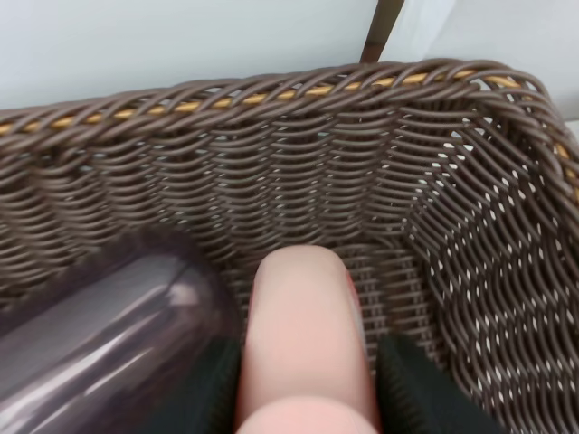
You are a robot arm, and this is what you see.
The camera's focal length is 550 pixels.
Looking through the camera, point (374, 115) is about 0.202 metres away.
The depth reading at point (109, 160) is 0.197 metres.
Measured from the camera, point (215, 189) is 0.223 metres away.
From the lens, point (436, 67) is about 0.200 metres away.
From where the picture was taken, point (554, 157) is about 0.192 metres away.
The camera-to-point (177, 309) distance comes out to 0.202 metres.
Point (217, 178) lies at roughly 0.219 metres from the camera.
